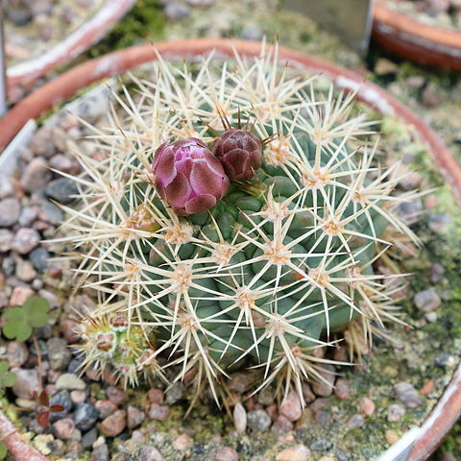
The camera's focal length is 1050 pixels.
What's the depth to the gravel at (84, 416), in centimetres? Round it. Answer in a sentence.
It's 27 centimeters away.
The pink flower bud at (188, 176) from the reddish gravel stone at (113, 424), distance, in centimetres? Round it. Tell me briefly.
Somewhere around 7 centimeters.
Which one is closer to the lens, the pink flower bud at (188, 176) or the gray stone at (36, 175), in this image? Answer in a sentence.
The pink flower bud is nearer.
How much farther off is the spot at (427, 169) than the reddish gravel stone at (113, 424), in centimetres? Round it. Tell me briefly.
Close to 5 centimeters.
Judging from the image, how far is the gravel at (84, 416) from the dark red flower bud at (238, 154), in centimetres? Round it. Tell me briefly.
Roughly 8 centimeters in a straight line.
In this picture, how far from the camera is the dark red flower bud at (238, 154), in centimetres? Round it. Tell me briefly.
Close to 24 centimeters.
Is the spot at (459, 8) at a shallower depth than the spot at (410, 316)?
no
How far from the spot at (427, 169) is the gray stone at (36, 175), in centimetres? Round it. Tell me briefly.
Roughly 12 centimeters.
